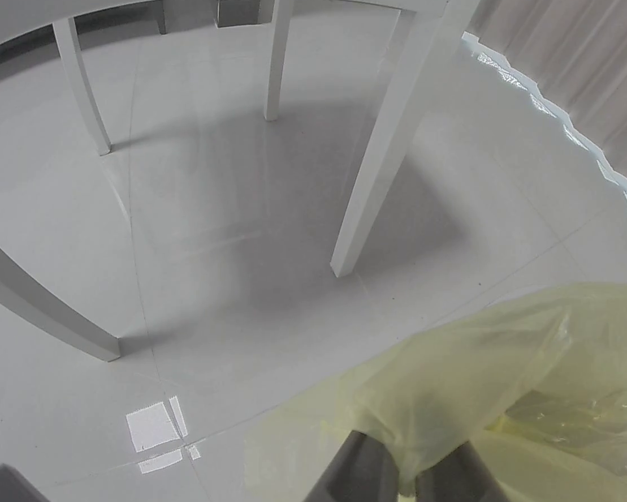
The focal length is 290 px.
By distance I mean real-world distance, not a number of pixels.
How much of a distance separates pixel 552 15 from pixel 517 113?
556 millimetres

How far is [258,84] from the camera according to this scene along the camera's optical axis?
0.658 meters

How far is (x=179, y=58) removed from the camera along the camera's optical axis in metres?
0.686

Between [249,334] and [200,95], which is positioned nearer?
[249,334]

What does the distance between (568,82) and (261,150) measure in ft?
4.155

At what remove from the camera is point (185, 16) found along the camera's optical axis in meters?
0.834

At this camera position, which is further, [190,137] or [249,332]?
[190,137]

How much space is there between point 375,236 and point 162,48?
31.44 inches

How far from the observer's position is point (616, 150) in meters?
0.698

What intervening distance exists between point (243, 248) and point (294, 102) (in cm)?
38.9

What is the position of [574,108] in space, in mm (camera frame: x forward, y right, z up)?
(819, 1062, 615)

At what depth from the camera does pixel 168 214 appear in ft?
1.495

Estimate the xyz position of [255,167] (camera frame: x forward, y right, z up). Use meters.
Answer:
(0.522, -0.107, 0.146)

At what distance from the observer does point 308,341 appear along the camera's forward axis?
0.382 metres

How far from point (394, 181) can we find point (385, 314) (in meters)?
0.271

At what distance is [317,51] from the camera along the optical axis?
0.788 meters

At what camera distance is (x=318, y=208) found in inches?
19.35

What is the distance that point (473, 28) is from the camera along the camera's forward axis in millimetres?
1116

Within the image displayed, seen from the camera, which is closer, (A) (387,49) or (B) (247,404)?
(B) (247,404)

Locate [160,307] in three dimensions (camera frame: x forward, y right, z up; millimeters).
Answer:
(386, -206, -74)

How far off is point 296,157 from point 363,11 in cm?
109.0

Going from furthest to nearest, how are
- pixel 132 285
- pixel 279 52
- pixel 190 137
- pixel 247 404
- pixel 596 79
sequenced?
pixel 596 79 → pixel 190 137 → pixel 279 52 → pixel 132 285 → pixel 247 404

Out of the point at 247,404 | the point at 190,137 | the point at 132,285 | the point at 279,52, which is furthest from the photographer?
the point at 190,137
